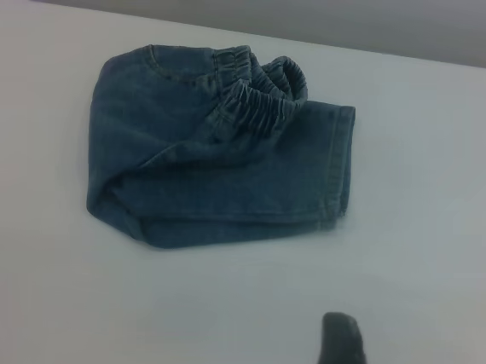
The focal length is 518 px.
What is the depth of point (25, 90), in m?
0.675
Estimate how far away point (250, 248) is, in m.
0.540
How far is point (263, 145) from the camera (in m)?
0.577
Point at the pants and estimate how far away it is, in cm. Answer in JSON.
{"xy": [212, 170], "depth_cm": 55.6}
